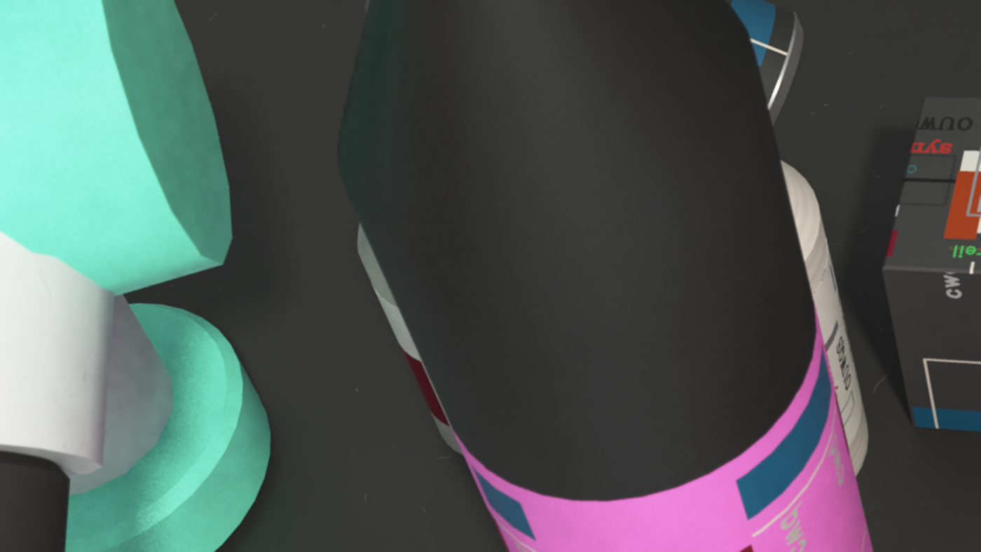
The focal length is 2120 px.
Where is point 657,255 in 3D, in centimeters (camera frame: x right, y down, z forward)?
(3.2, -0.4, 40.7)

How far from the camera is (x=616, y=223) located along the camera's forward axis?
0.399 meters

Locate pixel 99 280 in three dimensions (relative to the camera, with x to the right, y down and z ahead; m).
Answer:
(-0.083, 0.001, 0.448)

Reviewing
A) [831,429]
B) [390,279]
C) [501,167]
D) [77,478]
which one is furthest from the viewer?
[77,478]

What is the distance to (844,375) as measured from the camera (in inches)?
23.98

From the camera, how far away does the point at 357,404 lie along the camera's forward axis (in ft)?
2.323

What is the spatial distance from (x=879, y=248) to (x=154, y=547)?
0.829 feet

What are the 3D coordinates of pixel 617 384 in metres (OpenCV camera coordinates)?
(0.026, 0.022, 0.428)

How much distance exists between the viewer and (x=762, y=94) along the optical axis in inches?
16.77

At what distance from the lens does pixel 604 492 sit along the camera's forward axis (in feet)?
1.489

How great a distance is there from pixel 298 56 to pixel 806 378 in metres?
0.419

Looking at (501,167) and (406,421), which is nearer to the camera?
(501,167)

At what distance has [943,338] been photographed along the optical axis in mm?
605

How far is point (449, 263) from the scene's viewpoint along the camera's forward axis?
40.8 cm

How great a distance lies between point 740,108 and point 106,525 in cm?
31.5

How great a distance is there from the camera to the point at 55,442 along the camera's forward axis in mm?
433

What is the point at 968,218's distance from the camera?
0.593 meters

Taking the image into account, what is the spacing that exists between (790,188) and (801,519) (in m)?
0.120

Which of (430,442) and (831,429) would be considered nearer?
(831,429)

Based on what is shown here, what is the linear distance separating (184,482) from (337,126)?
19.6 centimetres

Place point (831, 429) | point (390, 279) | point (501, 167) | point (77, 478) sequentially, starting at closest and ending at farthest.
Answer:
point (501, 167) < point (390, 279) < point (831, 429) < point (77, 478)

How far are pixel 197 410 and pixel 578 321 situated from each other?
0.943 ft

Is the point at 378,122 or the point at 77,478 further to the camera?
the point at 77,478
